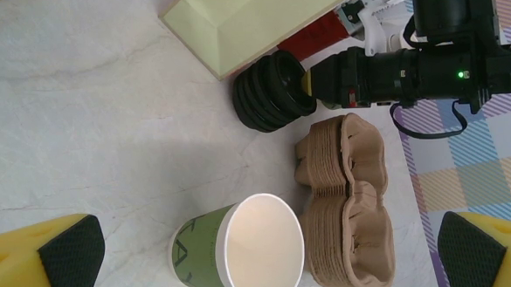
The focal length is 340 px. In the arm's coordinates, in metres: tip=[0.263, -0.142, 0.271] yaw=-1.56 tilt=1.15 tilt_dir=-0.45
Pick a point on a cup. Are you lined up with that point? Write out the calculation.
Cup: pixel (202, 257)
Where the gripper would land, going straight down: (25, 269)
Gap right in the picture ≈ 0.104 m
Gap up in the picture ≈ 0.009 m
Picture right, in the arm's axes = (cos(yaw), sin(yaw)) = (cos(-1.56), sin(-1.56)) = (0.011, -1.000)
Picture up, in the arm's axes = (-sin(yaw), cos(yaw)) = (1.000, 0.011)
Move = gap right * picture right + gap up * picture up = 0.104 * (0.011, -1.000) + 0.009 * (1.000, 0.011) = (0.010, -0.104) m
Target = tip + move = (0.263, -0.142) + (0.010, -0.104) = (0.273, -0.246) m
Distance to move = sqrt(0.010^2 + (-0.104)^2) = 0.104 m
Lined up (within 0.02 m)? 0.104 >= 0.02, so no
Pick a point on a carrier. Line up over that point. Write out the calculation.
Carrier: pixel (347, 214)
Where the gripper would land, going straight down: (25, 269)
Gap right in the picture ≈ 0.274 m
Gap up in the picture ≈ 0.059 m
Picture right, in the arm's axes = (cos(yaw), sin(yaw)) = (cos(-1.56), sin(-1.56)) = (0.011, -1.000)
Picture up, in the arm's axes = (-sin(yaw), cos(yaw)) = (1.000, 0.011)
Move = gap right * picture right + gap up * picture up = 0.274 * (0.011, -1.000) + 0.059 * (1.000, 0.011) = (0.062, -0.273) m
Target = tip + move = (0.263, -0.142) + (0.062, -0.273) = (0.325, -0.415) m
Distance to move = sqrt(0.062^2 + (-0.273)^2) = 0.280 m
Already lined up (within 0.02 m)? 0.280 >= 0.02, so no
